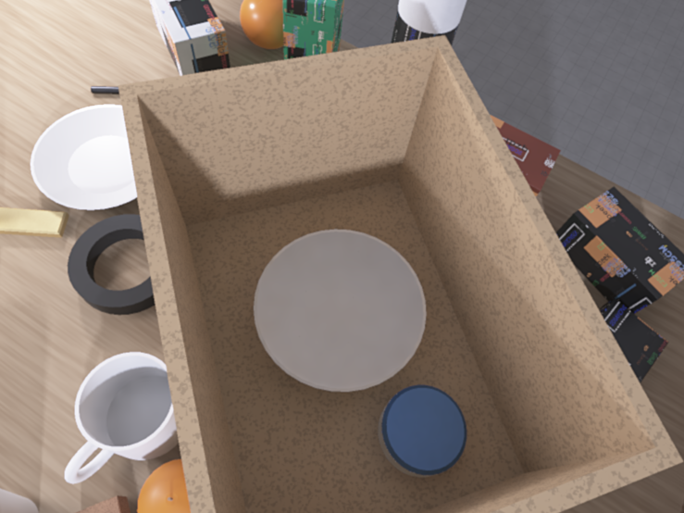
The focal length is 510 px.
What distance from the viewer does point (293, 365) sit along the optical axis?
1.733 ft

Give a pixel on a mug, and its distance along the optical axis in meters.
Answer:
(123,413), 0.519 meters

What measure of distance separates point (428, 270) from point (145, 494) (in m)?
0.372

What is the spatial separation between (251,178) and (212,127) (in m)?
0.098

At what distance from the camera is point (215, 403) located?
1.468 ft

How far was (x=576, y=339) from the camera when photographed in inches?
15.17

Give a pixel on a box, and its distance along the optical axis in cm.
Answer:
[623,252], 58.1 cm

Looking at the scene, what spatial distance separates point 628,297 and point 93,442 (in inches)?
22.55

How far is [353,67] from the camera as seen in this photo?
1.553 ft

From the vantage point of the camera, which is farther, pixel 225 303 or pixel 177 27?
pixel 177 27

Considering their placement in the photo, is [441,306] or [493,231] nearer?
[493,231]

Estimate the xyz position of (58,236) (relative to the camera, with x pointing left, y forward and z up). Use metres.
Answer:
(0.326, 0.599, 0.023)

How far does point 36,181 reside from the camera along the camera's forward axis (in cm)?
60.8

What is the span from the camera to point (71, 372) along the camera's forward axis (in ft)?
1.761

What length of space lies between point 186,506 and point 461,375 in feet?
0.990

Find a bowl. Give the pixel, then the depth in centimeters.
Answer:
(340, 310), 58.3 centimeters

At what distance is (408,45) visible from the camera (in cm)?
48.0

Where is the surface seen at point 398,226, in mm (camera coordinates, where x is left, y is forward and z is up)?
(-71, 644, 38)

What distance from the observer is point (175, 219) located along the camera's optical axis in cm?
49.9

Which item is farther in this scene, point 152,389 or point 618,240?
point 618,240
